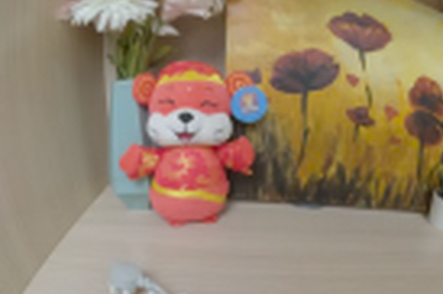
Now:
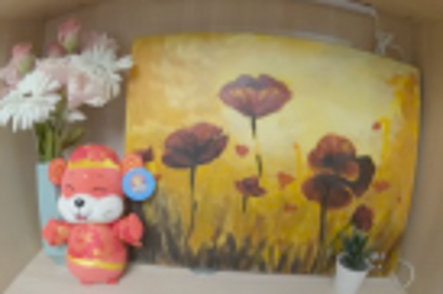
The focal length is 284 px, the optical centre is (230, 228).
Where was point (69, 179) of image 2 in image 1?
[167, 93]
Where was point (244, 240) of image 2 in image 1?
[353, 172]
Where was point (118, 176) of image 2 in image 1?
[226, 93]
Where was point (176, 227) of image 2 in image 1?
[284, 156]
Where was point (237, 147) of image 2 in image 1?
[348, 76]
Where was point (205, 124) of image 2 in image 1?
[316, 51]
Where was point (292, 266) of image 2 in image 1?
[394, 201]
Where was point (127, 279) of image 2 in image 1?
[226, 217]
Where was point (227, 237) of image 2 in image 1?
[338, 168]
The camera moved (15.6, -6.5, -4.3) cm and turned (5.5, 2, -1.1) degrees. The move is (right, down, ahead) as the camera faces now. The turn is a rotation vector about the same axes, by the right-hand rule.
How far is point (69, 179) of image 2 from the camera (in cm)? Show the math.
Same point in image 1: (167, 93)
Lens distortion: too large to triangulate
Depth by eye: about 37.7 cm
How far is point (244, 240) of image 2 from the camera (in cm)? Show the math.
Same point in image 1: (353, 172)
Lens distortion: too large to triangulate
Depth by eye: about 46.4 cm
